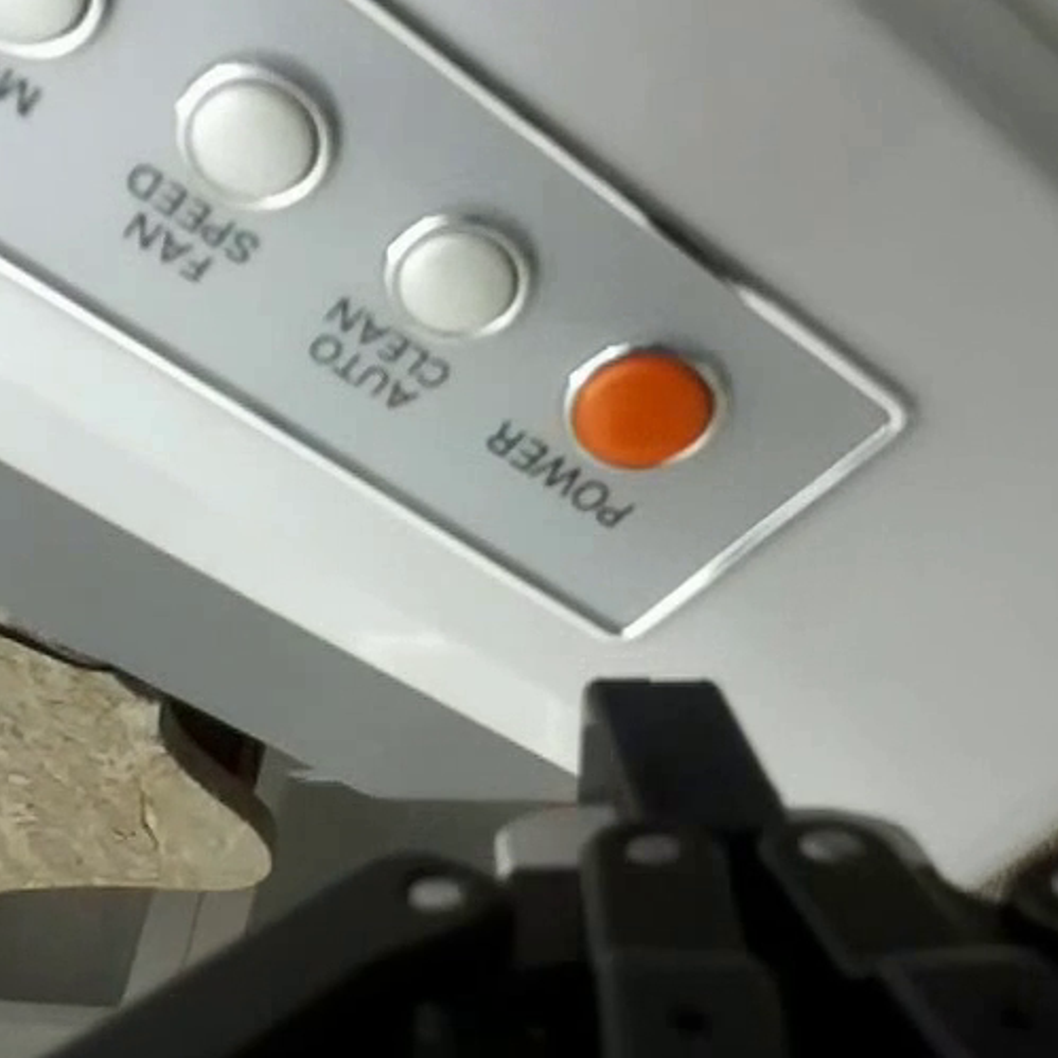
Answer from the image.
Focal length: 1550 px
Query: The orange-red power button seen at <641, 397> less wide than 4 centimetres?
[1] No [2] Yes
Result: 2
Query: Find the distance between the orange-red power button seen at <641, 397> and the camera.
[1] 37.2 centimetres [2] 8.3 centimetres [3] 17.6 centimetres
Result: 3
